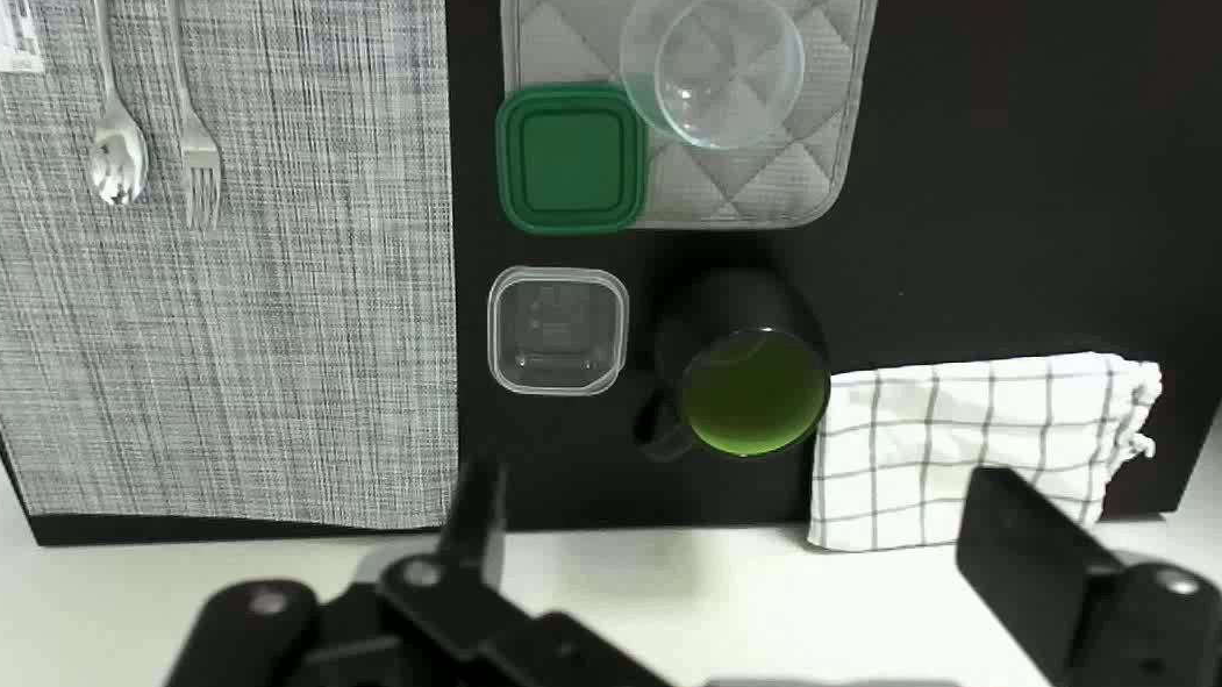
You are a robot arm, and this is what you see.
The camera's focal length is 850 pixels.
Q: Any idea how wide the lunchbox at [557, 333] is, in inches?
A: 3.7
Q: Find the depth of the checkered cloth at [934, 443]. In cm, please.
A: 62.0
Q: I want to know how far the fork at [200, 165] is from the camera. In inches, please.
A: 20.7
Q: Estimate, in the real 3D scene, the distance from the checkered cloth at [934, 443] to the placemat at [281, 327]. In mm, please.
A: 470
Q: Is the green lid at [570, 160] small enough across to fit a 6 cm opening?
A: No.
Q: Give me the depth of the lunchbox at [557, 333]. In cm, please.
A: 57.2
